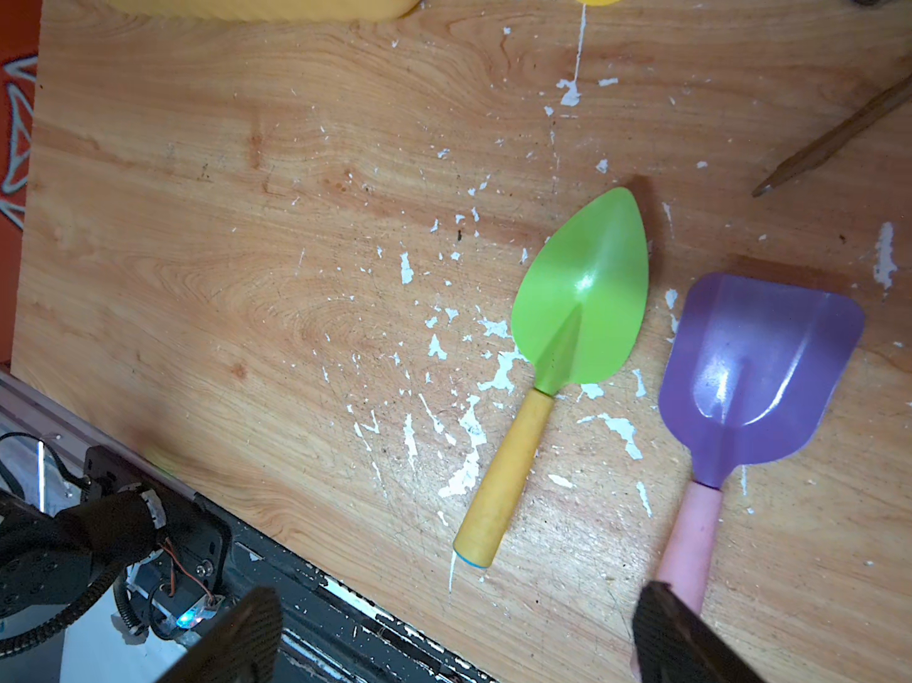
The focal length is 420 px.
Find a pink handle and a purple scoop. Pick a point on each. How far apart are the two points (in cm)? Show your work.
Pink handle: pixel (683, 571), depth ≈ 21.9 cm
Purple scoop: pixel (767, 338), depth ≈ 20.8 cm
Difference across the image ≈ 11.8 cm
Depth difference = 21.9 − 20.8 = 1.1 cm
Distance = √(difference across the image² + depth difference²) = √(11.8² + 1.1²) = 11.9 cm
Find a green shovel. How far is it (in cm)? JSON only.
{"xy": [582, 293], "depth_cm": 24.7}
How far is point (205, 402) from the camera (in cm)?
37.7
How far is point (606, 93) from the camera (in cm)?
24.2
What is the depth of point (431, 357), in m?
0.292
